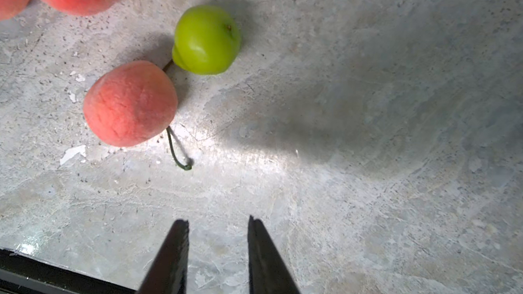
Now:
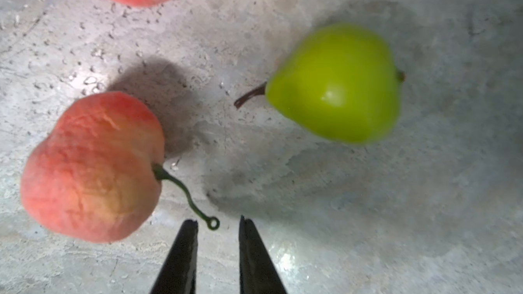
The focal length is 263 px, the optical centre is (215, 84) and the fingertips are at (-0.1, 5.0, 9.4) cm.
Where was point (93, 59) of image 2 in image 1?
[73, 58]
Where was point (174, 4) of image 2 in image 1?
[115, 15]
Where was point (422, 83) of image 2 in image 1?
[274, 37]
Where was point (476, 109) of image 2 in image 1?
[314, 48]
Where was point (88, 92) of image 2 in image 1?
[72, 81]
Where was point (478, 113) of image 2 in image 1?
[316, 50]
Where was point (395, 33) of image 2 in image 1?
[248, 8]
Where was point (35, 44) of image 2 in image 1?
[38, 55]
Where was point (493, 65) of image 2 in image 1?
[314, 16]
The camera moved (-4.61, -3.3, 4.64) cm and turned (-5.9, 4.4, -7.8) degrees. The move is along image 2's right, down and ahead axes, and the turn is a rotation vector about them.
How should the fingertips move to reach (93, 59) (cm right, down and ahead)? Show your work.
Same point in image 1: (73, 58)
Lens distortion: small
Without the rotation = (73, 58) rotated by (5.9, -4.4, 7.8) degrees = (50, 7)
Parallax in y = 7 - 59 = -52 px
Pixels from centre = 7 - 84 = -77 px
Depth = (focal length · move down - pixels from centre · move ahead) / parallax = (263 · (-3.3) - (-77) · 4.64) / (-52) = (-867.9 - (-357.28)) / (-52) = -510.62 / (-52) = 9.8 cm
Right of the camera = (x - centre x) · depth / focal length = (93 - 215) · 9.8 / 263 = -4.5 cm
Down from the camera = (y - centre y) · depth / focal length = (59 - 84) · 9.8 / 263 = -0.9 cm
Offset = (right, down, depth) - fingertips = (-4.5, -0.9, 9.8) - (-0.1, 5.0, 9.4) = (-4.4, -5.9, 0.4) cm
Between the fingers? no
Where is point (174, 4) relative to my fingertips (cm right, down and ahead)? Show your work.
Same point in image 1: (115, 15)
Lens distortion: small
Without the rotation = (115, 15) rotated by (5.9, -4.4, 7.8) degrees = (100, -33)
Parallax in x = 100 - 174 = -74 px
Pixels from centre = 100 - 215 = -115 px
Depth = (focal length · move right - pixels from centre · move ahead) / parallax = (263 · (-4.61) - (-115) · 4.64) / (-74) = (-1212.43 - (-533.6)) / (-74) = -678.83 / (-74) = 9.2 cm
Right of the camera ≈ -1.4 cm
Down from the camera ≈ -2.6 cm
Offset = (right, down, depth) - fingertips = (-1.4, -2.6, 9.2) - (-0.1, 5.0, 9.4) = (-1.3, -7.6, -0.2) cm
Between the fingers? no
